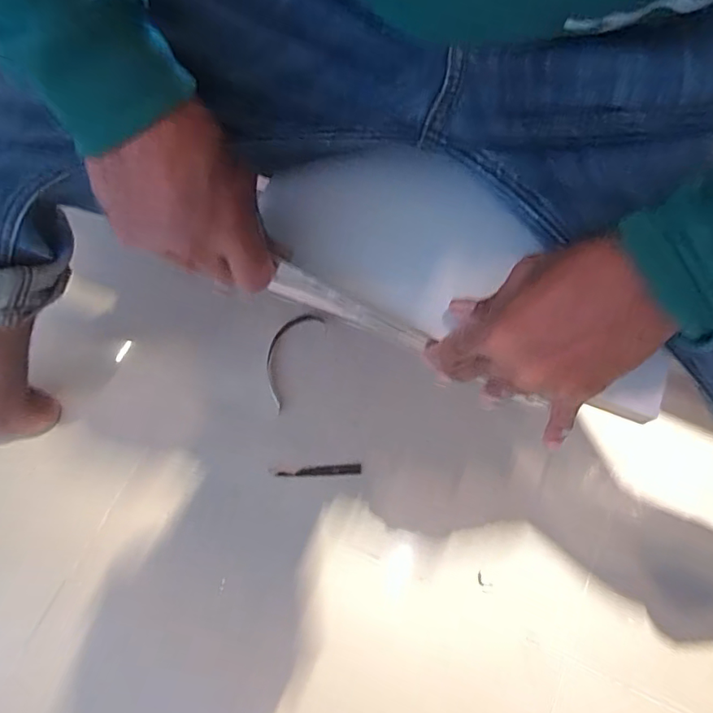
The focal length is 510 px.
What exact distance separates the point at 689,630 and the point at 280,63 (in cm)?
72.4

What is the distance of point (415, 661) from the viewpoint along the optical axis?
590mm

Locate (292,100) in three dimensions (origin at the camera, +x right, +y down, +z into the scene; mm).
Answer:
(-40, -161, 331)

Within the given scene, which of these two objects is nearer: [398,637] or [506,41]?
[506,41]

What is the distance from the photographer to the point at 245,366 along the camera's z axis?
28.58 inches

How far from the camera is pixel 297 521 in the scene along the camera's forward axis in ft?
2.127

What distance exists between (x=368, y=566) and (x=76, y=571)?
0.366 metres

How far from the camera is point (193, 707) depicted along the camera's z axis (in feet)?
1.842

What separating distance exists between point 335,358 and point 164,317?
0.259m

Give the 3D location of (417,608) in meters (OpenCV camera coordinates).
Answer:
(0.075, 0.312, 0.608)

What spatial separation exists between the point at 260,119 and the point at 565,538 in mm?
592

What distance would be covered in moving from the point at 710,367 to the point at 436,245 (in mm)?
201

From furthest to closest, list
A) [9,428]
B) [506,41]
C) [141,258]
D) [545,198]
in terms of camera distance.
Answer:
1. [141,258]
2. [9,428]
3. [545,198]
4. [506,41]

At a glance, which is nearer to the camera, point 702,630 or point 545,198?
point 545,198

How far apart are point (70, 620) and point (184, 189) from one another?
1.880 ft

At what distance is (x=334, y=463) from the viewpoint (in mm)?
677

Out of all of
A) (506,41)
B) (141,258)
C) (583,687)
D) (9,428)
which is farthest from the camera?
(141,258)

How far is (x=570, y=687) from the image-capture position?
1.871 ft

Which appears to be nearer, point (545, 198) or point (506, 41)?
point (506, 41)

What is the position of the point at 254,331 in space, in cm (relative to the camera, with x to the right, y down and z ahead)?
(-14.7, -3.5, 74.2)

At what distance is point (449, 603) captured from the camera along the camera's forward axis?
608 millimetres

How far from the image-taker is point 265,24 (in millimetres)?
311

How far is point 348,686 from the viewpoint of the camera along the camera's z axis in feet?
1.898
